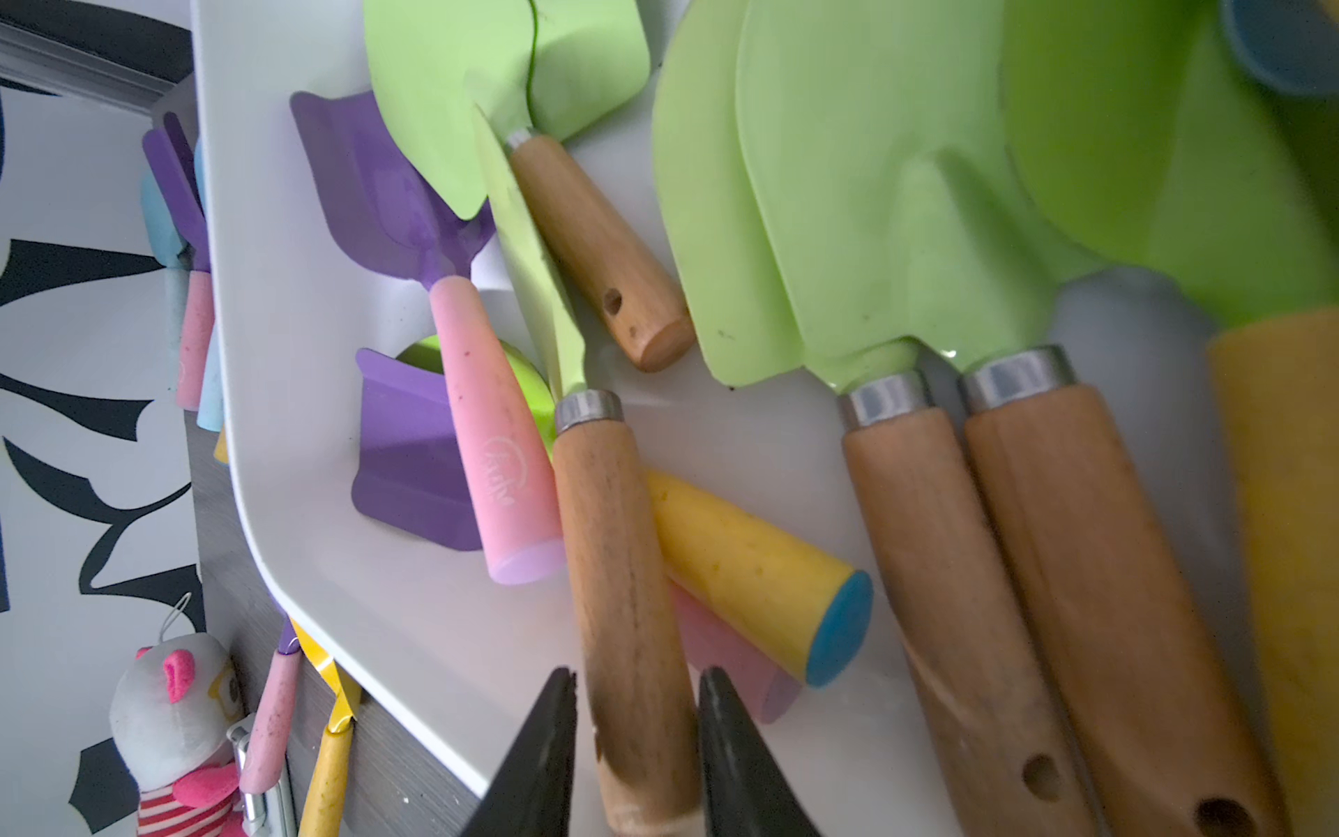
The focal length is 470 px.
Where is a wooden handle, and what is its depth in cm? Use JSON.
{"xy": [602, 254], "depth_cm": 12.8}
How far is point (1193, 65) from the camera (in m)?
0.075
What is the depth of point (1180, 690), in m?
0.072
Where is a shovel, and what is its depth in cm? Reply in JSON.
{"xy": [1151, 149], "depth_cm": 7.6}
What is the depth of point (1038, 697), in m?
0.083
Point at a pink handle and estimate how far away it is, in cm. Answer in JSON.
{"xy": [509, 472], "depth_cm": 12.8}
